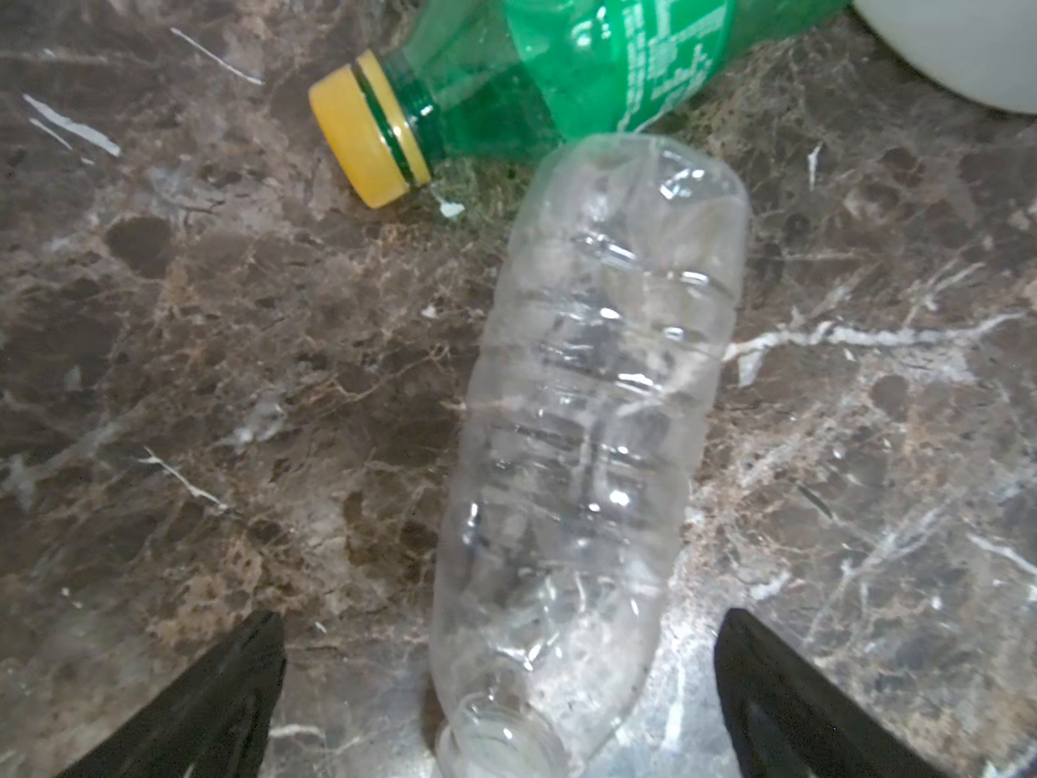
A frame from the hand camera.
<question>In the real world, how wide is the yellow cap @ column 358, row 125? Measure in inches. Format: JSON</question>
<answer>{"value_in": 0.8}</answer>
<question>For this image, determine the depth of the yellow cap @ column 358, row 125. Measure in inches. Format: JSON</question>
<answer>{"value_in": 4.1}</answer>
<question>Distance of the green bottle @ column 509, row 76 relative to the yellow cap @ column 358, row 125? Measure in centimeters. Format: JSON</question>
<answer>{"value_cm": 3.7}</answer>
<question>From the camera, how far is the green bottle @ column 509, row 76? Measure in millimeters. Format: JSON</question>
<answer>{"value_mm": 101}</answer>
